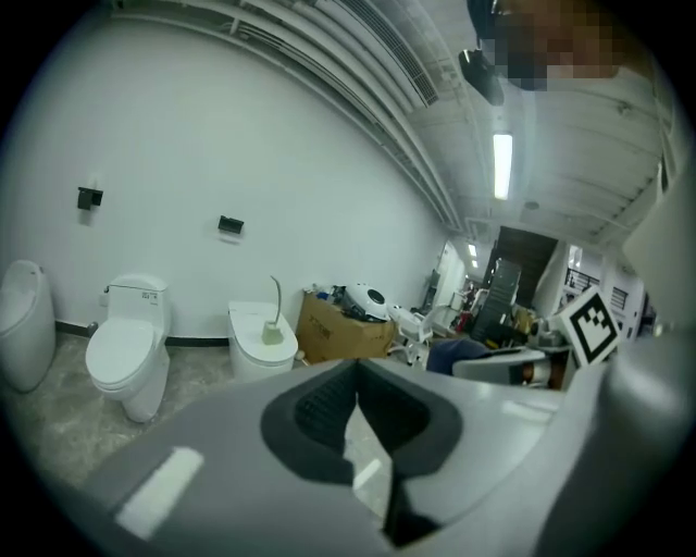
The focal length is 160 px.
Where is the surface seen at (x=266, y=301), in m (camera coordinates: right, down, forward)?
(-0.833, 0.232, 1.468)

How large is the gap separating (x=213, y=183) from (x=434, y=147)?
2.717 m

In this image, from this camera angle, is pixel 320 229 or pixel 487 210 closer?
pixel 320 229

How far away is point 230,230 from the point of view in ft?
3.472

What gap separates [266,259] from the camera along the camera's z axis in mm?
1358

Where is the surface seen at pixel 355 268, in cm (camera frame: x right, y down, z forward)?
(2.9, -13.0, 213.5)

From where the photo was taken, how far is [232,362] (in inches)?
39.58

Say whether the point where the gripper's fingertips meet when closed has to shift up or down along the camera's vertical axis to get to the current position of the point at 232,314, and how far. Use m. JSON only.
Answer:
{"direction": "down", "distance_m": 0.206}

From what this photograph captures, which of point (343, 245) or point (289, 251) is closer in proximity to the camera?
point (289, 251)

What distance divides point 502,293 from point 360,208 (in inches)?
134.15

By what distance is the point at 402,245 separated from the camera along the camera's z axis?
2783 mm

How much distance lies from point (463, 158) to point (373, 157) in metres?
1.404

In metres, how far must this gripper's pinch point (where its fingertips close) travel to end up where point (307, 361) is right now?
1.674

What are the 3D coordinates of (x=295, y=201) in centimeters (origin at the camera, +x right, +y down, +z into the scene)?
(-52.3, -69.3, 135.9)

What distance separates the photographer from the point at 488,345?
263.3 centimetres

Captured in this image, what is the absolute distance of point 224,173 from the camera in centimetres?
91.0

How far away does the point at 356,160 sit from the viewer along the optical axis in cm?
164.2

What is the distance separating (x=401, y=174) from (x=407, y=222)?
80.1cm

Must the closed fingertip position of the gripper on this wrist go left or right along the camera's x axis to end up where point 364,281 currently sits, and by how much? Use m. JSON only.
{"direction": "right", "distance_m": 0.165}

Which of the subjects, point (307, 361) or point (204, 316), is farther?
point (307, 361)

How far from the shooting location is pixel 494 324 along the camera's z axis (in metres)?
2.733

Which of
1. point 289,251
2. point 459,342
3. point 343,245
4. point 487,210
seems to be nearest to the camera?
point 459,342

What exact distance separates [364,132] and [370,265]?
1.760 m

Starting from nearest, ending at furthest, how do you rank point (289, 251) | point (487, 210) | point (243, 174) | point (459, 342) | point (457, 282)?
point (459, 342) < point (243, 174) < point (289, 251) < point (487, 210) < point (457, 282)

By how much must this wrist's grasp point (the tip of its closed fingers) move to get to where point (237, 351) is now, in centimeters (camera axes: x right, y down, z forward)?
(-69.1, 38.6, 69.3)

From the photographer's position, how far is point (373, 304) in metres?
1.391

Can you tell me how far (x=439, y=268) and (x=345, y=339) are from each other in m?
4.331
